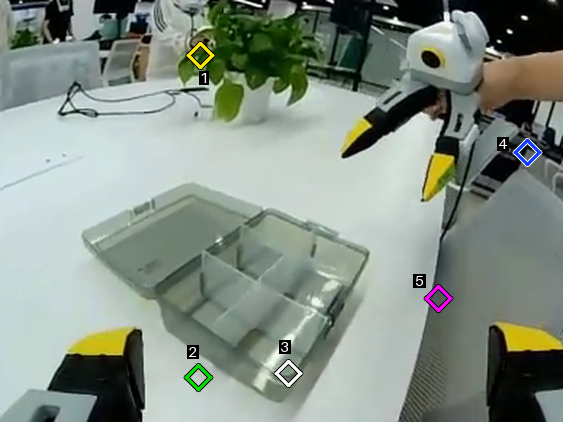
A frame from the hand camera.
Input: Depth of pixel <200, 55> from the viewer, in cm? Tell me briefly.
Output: I'd say 63.4cm.
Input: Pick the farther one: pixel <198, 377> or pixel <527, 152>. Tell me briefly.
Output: Pixel <527, 152>, it's more distant.
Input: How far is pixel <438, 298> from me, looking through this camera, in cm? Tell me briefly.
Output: About 30.4cm.
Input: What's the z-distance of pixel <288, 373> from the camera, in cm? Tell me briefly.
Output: I'd say 16.0cm.
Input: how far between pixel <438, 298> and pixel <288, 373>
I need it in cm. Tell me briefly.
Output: Looks like 22.5cm.
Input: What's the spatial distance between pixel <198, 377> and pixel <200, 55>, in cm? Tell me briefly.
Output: Best guess: 66.6cm.
